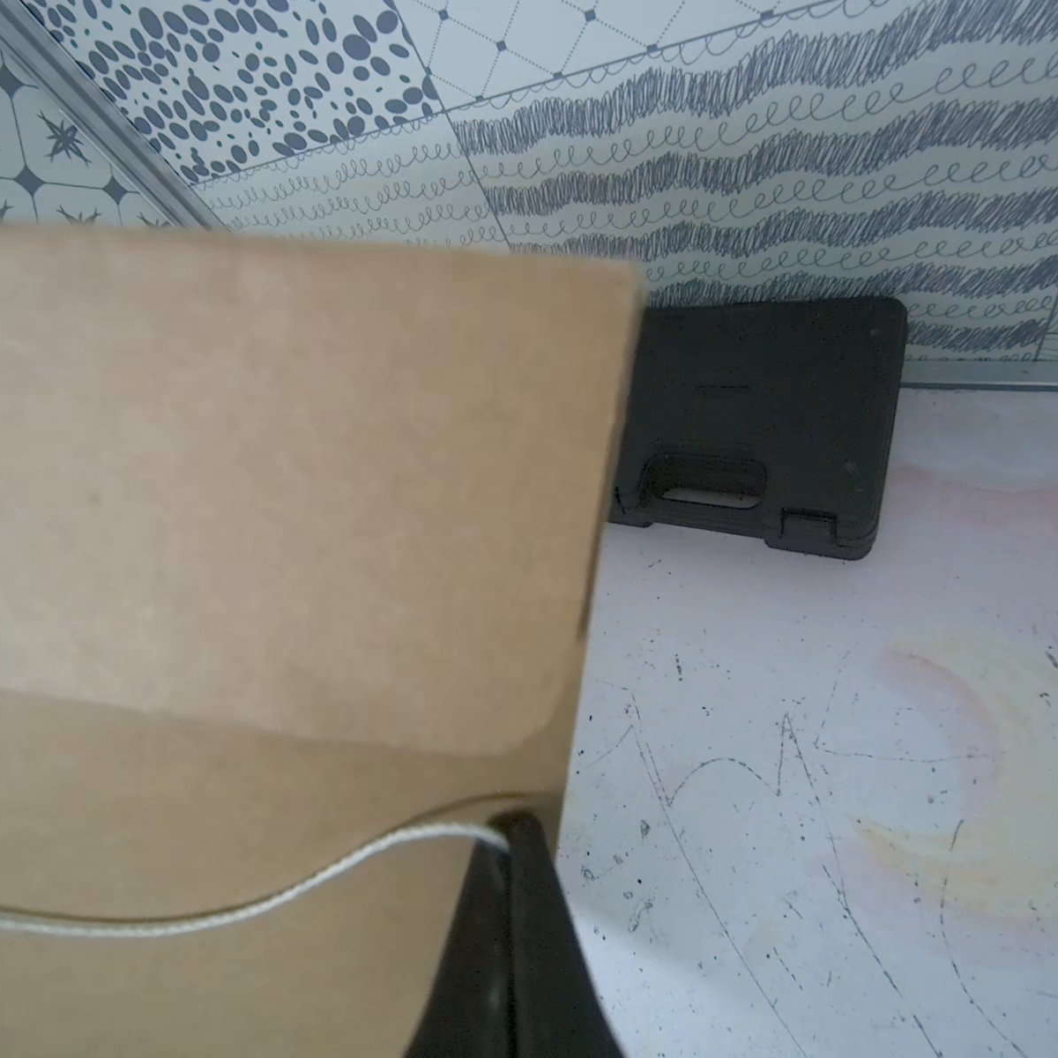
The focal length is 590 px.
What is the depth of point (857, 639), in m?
0.412
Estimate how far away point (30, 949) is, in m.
0.119
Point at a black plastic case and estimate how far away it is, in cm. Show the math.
Position in the image: (764, 387)
Endpoints: (741, 534), (777, 304)
Apparent span = sqrt((777 - 741)^2 + (534 - 304)^2) = 233 px
Real span ≈ 18.3 cm
Distance = focal length * real span / apparent span = 590 * 18.3 / 233 = 46.3 cm
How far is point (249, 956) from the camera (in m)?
0.114
